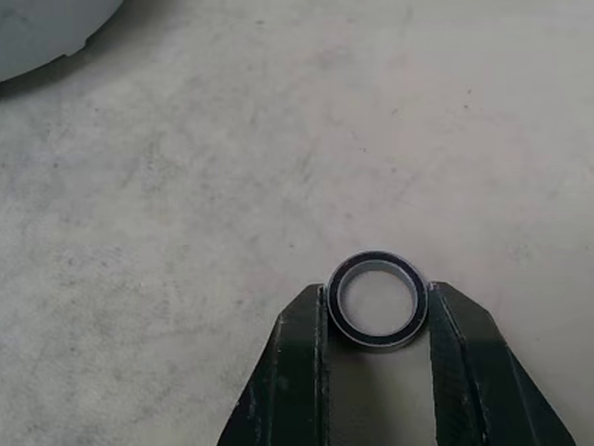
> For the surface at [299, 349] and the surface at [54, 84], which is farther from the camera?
the surface at [54, 84]
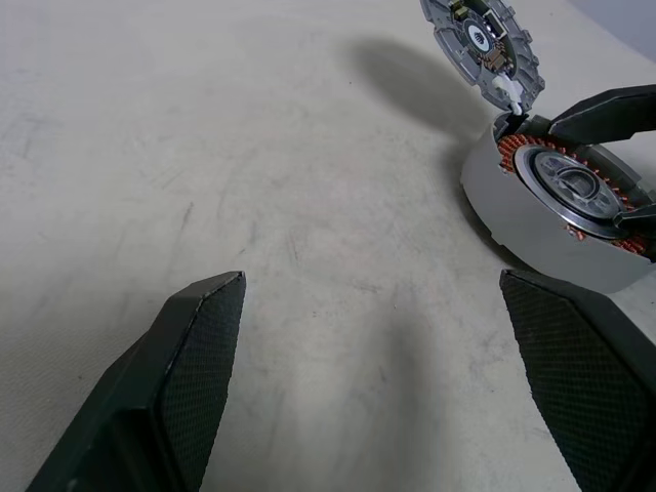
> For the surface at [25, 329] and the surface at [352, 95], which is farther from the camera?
the surface at [352, 95]
